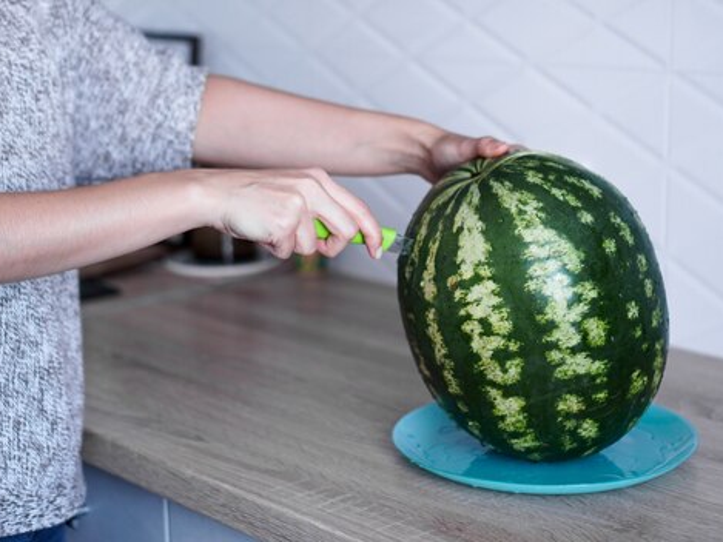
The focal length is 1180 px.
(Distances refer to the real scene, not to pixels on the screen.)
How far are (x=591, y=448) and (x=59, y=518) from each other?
59 centimetres

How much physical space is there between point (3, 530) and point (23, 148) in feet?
1.33

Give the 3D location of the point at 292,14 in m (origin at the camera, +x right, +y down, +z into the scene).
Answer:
(-0.12, -0.46, 2.13)

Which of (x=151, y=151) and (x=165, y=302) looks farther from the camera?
(x=165, y=302)

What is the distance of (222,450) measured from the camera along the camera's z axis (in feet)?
4.44

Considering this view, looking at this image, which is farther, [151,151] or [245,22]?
[245,22]

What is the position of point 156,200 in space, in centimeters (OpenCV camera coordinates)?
(-19, -6, 109)

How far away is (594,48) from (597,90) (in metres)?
0.06

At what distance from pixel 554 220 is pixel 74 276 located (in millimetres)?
583

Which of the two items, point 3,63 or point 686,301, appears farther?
point 686,301

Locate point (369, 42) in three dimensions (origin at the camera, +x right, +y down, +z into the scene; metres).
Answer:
(0.01, -0.39, 1.99)

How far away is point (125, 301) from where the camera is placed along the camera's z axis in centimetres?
203

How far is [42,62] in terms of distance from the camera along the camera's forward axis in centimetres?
129

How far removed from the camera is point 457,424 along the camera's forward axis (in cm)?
124

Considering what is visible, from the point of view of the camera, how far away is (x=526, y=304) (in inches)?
43.4

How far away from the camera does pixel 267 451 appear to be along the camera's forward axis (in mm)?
1342

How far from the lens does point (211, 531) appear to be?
1.34 meters

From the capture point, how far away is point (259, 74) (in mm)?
2215

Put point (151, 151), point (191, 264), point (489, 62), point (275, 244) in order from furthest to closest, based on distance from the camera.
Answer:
point (191, 264) → point (489, 62) → point (151, 151) → point (275, 244)

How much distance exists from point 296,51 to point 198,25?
296 mm

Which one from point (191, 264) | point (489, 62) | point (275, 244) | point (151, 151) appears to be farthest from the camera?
point (191, 264)

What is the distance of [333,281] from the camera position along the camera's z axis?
211 centimetres

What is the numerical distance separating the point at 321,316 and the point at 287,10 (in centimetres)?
60
